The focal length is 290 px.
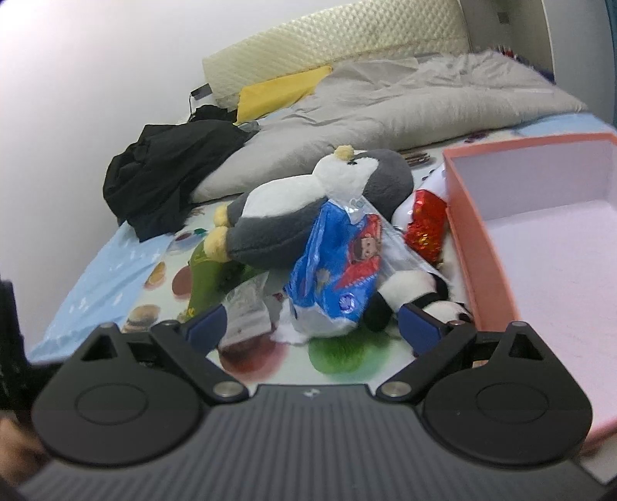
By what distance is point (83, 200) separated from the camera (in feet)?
3.784

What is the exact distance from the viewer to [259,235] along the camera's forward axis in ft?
1.193

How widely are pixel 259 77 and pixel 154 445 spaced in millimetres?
2043

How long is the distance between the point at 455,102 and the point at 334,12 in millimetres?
1423

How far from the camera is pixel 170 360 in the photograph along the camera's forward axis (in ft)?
0.218

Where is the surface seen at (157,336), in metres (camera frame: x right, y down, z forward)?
(-0.047, 0.030, 0.074)

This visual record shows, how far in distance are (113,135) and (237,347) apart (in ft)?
5.711

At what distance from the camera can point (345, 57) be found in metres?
1.574

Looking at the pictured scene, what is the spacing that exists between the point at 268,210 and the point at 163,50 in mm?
2171

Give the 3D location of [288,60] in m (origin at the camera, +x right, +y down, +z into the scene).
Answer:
(-0.162, -1.170, 1.622)

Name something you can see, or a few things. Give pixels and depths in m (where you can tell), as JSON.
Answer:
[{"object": "blue crinkly bag", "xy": [335, 265], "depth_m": 0.318}, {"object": "open pink box", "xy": [540, 238], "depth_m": 0.294}, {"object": "panda plush", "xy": [416, 296]}]

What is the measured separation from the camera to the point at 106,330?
0.071 meters

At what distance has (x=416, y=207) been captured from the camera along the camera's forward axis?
0.354 metres

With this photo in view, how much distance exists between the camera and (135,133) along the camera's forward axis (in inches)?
62.12

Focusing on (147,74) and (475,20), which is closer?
(475,20)

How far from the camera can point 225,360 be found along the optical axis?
327 millimetres

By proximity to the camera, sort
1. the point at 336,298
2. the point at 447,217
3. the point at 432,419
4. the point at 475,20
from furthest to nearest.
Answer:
the point at 475,20, the point at 447,217, the point at 336,298, the point at 432,419

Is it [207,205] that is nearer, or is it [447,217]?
[447,217]
